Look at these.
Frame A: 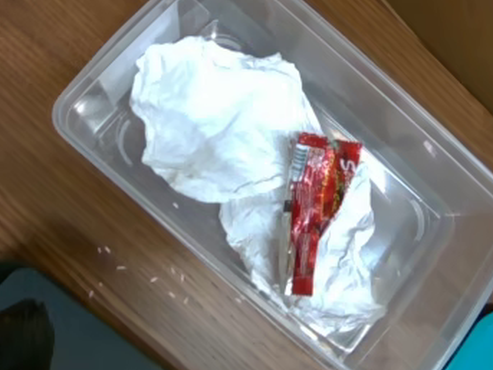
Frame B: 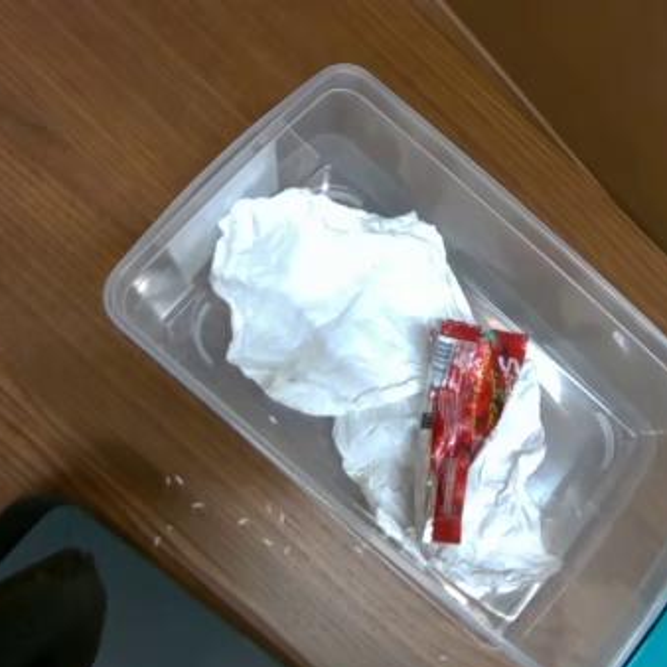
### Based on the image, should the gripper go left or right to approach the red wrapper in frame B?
right

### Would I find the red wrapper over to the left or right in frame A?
right

